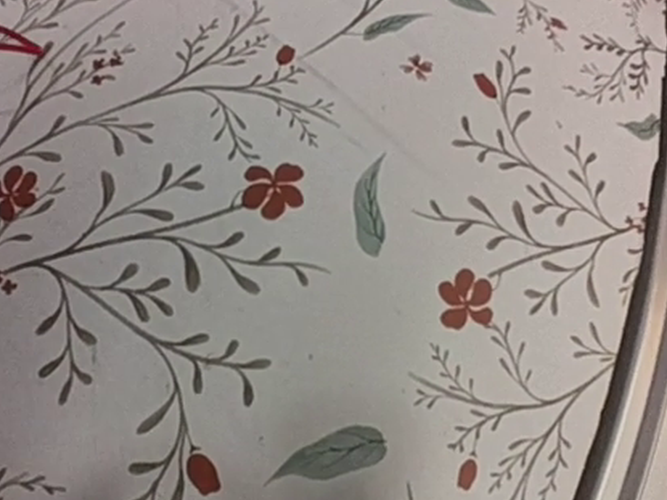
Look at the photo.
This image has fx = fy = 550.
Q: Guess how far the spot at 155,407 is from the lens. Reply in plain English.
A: Its depth is about 125 mm.
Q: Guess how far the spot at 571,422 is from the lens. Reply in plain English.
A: Its depth is about 149 mm.
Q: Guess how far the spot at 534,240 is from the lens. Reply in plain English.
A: Its depth is about 166 mm.
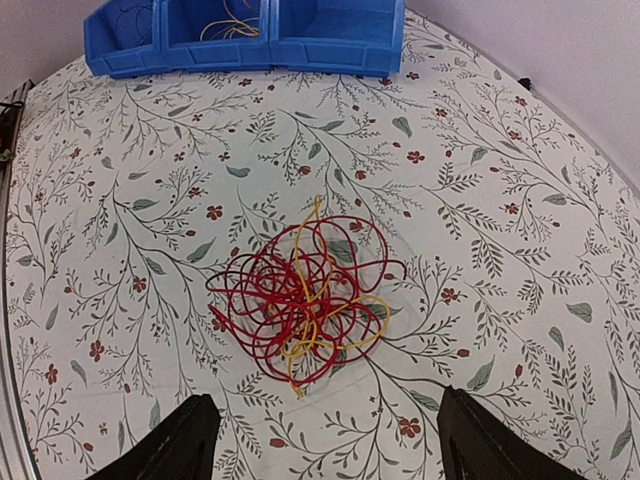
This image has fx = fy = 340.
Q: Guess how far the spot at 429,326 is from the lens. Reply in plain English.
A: Its depth is about 245 mm.
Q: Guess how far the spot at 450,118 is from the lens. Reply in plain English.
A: Its depth is about 349 mm.
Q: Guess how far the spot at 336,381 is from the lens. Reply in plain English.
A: Its depth is about 230 mm.
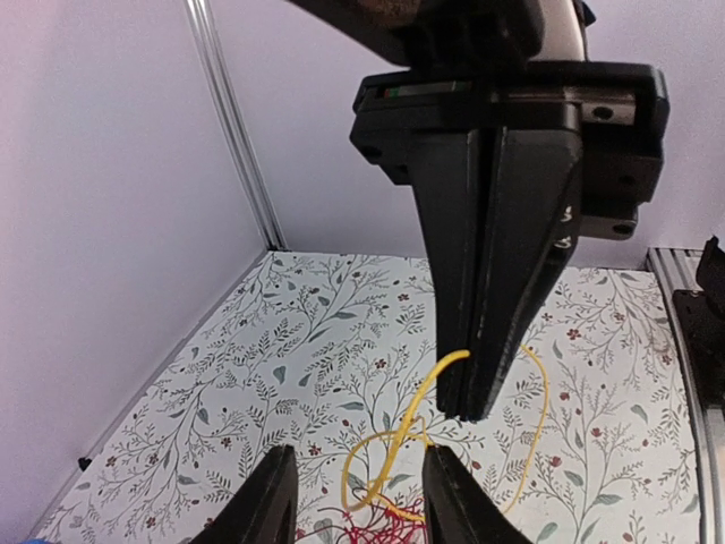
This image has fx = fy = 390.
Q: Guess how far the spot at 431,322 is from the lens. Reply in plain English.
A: Its depth is about 512 mm.
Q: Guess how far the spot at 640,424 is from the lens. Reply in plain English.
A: Its depth is about 307 mm.
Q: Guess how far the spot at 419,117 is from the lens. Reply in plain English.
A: Its depth is about 106 mm.
